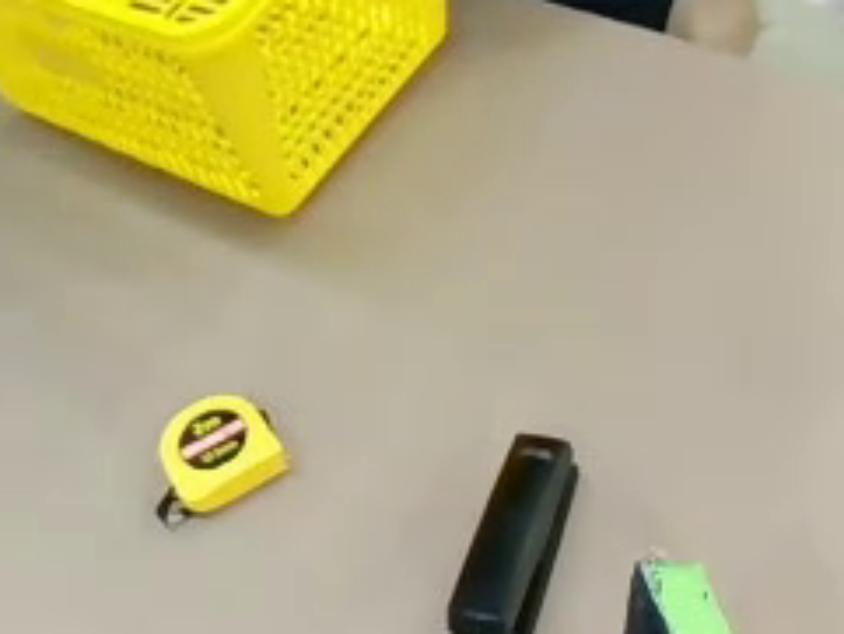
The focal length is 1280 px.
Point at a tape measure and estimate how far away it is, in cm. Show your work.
Location: (218, 453)
Endpoints: (166, 477), (270, 426)
Size in pixels = √((270 − 166)² + (477 − 426)²) = 116 px
Physical size ≈ 6.1 cm
Depth = focal length × physical size / size in pixels = 1280 × 6.1 / 116 = 67.3 cm
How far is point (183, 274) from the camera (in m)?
0.79
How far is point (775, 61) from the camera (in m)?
2.00
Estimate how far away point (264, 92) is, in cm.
69.8
